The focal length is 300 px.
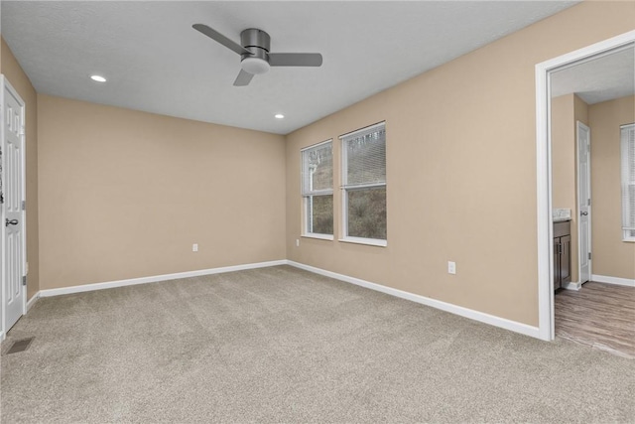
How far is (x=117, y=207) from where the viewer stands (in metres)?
4.14

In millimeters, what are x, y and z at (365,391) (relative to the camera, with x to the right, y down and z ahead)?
(271, 1013, 1686)

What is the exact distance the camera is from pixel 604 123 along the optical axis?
409 centimetres

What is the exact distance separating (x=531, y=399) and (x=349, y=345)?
1.12 metres

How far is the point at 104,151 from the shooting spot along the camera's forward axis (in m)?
4.05

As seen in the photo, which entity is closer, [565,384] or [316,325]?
[565,384]

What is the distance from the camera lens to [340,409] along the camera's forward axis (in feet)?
5.05

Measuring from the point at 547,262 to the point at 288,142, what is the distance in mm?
4399

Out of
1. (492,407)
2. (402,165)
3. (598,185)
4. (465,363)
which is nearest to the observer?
(492,407)

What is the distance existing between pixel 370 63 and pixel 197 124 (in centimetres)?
305

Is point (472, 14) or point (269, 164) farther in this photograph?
point (269, 164)

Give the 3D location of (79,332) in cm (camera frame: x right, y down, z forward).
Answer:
(-203, 103, 256)

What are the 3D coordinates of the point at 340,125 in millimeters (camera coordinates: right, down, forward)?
(341, -1264, 4375)

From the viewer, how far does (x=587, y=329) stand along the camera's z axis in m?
2.50

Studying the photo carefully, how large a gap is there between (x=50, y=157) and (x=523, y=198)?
17.0 ft

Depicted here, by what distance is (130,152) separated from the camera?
4234 mm

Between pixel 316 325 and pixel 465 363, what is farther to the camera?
pixel 316 325

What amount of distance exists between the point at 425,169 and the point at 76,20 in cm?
325

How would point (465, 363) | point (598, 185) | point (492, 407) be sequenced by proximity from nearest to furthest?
point (492, 407)
point (465, 363)
point (598, 185)

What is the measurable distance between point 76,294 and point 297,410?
365 centimetres

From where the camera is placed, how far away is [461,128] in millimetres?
2838

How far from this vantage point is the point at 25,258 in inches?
121

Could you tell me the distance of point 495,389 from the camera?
169 centimetres
